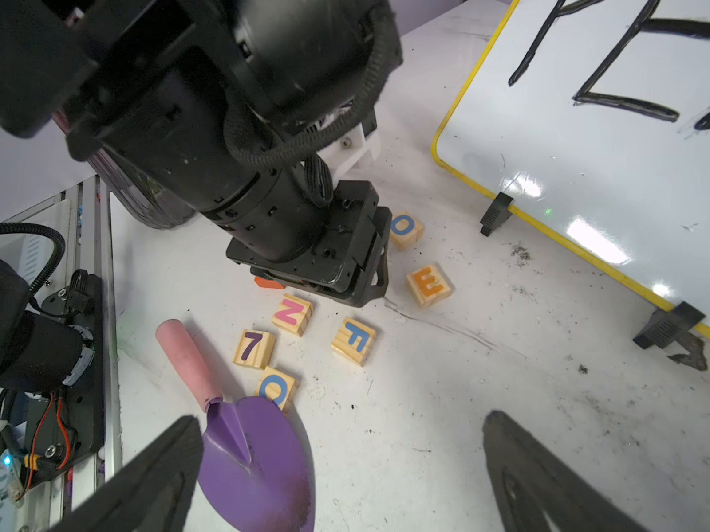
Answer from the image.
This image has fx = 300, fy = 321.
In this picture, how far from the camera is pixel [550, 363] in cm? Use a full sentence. Pixel [550, 363] appears at a camera distance of 24.2 cm.
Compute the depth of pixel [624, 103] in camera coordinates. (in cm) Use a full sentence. In this image, the depth of pixel [624, 103] is roughly 23.9 cm.
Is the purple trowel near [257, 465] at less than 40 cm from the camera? Yes
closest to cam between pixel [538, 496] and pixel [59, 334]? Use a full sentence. Of pixel [538, 496] and pixel [59, 334], the shallower in depth is pixel [538, 496].
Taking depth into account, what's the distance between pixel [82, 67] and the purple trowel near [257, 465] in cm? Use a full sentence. distance from pixel [82, 67] to the purple trowel near [257, 465] is roughly 23.3 cm
